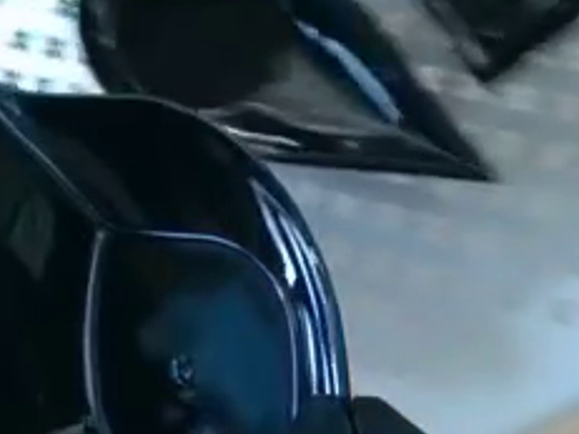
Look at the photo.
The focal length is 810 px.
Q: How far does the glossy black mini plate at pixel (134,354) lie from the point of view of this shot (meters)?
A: 0.140 m
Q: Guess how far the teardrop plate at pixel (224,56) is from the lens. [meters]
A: 0.191 m
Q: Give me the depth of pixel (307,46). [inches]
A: 7.3 in
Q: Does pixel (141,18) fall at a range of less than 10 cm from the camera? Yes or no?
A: no
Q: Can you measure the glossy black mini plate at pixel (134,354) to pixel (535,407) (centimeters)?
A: 9.3 cm
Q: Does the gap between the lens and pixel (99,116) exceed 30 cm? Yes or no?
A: no
